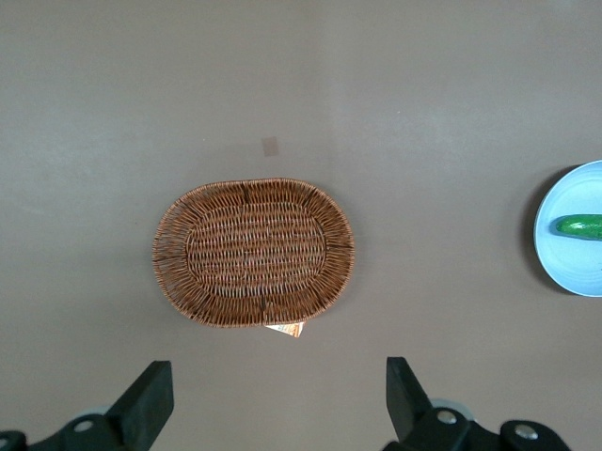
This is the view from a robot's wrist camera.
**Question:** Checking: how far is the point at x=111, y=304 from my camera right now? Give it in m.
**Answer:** 0.586

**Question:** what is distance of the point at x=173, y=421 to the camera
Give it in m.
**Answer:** 0.632

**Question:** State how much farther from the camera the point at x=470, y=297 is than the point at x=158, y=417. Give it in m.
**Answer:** 0.478

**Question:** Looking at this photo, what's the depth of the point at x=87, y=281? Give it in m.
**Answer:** 0.579

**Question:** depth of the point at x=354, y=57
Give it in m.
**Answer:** 0.549

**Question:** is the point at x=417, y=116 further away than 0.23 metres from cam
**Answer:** Yes

